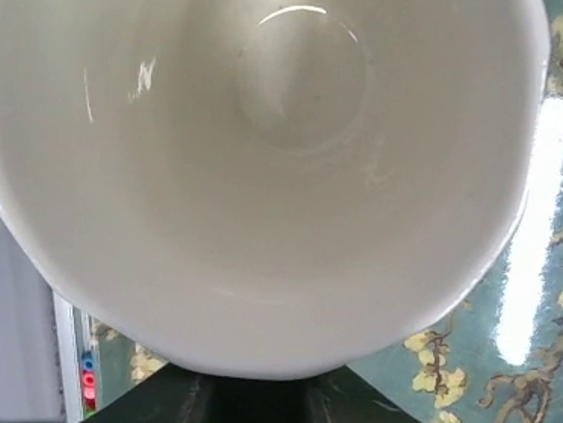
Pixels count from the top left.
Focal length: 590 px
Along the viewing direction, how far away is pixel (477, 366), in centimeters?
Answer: 21.2 centimeters.
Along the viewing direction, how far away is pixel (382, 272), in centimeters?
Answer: 9.8 centimeters.
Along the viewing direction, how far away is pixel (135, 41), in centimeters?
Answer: 10.7 centimeters.
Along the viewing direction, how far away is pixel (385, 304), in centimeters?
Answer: 9.4 centimeters.
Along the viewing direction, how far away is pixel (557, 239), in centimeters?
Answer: 19.7 centimeters.
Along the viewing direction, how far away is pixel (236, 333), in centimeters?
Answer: 9.7 centimeters.
